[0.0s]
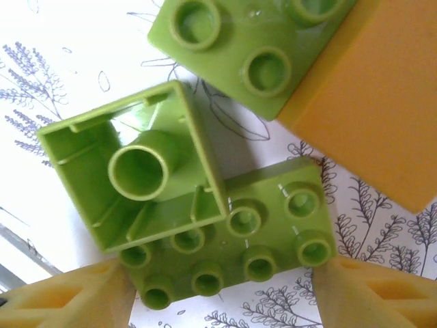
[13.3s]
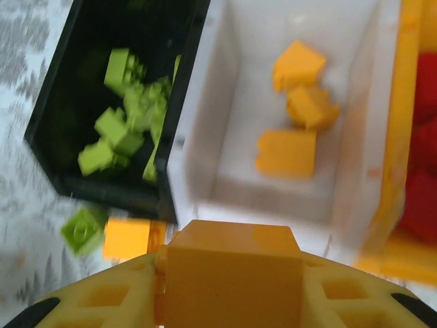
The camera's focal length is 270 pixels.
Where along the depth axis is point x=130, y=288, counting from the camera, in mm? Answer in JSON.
{"estimate_mm": 69}

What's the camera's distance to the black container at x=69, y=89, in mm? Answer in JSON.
{"estimate_mm": 219}

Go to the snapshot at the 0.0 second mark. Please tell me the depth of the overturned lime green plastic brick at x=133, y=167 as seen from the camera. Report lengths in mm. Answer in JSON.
{"estimate_mm": 69}

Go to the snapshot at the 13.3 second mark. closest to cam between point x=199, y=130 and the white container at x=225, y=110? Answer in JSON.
{"estimate": "point x=199, y=130"}

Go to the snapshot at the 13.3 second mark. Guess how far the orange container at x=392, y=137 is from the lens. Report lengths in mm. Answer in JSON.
{"estimate_mm": 141}

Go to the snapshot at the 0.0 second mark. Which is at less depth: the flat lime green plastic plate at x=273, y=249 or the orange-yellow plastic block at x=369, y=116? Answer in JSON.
{"estimate": "orange-yellow plastic block"}

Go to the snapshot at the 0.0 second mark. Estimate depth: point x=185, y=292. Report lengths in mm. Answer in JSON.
{"estimate_mm": 82}

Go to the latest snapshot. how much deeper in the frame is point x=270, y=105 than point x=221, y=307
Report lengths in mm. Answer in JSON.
{"estimate_mm": 174}

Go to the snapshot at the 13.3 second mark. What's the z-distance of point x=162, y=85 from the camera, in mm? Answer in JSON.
{"estimate_mm": 251}

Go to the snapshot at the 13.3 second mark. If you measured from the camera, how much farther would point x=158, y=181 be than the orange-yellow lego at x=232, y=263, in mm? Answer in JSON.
{"estimate_mm": 112}

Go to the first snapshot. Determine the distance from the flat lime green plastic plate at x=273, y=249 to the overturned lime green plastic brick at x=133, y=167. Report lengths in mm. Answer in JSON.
{"estimate_mm": 45}

